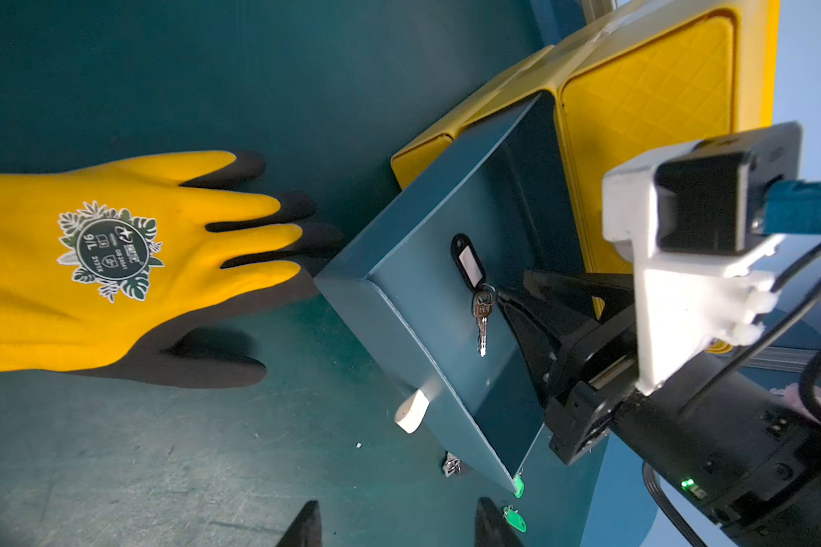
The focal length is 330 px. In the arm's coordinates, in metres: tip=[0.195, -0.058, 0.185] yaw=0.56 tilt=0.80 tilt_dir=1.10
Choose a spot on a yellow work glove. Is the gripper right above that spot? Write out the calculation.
Yellow work glove: pixel (82, 266)
Where the gripper would land: (239, 379)
Gap right in the picture ≈ -0.068 m
Gap up in the picture ≈ 0.064 m
Picture right, in the arm's axes = (cos(yaw), sin(yaw)) = (cos(0.56), sin(0.56)) = (0.847, 0.531)
Picture up, in the arm's axes = (-sin(yaw), cos(yaw)) = (-0.531, 0.847)
Move = gap right × picture right + gap up × picture up = -0.068 × (0.847, 0.531) + 0.064 × (-0.531, 0.847) = (-0.092, 0.018) m
New position = tip + move = (0.195, -0.058) + (-0.092, 0.018) = (0.103, -0.040) m
Length of the move = √((-0.092)² + 0.018²) = 0.094 m
Lined up (within 0.02 m)? 0.094 ≥ 0.02, so no
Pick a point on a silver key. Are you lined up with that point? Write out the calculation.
Silver key: pixel (483, 303)
Where the gripper would land: (239, 379)
Gap right in the picture ≈ 0.159 m
Gap up in the picture ≈ 0.039 m
Picture right, in the arm's axes = (cos(yaw), sin(yaw)) = (cos(0.56), sin(0.56)) = (0.847, 0.531)
Picture up, in the arm's axes = (-sin(yaw), cos(yaw)) = (-0.531, 0.847)
Move = gap right × picture right + gap up × picture up = 0.159 × (0.847, 0.531) + 0.039 × (-0.531, 0.847) = (0.114, 0.117) m
New position = tip + move = (0.195, -0.058) + (0.114, 0.117) = (0.309, 0.059) m
Length of the move = √(0.114² + 0.117²) = 0.163 m
Lined up (within 0.02 m)? 0.163 ≥ 0.02, so no
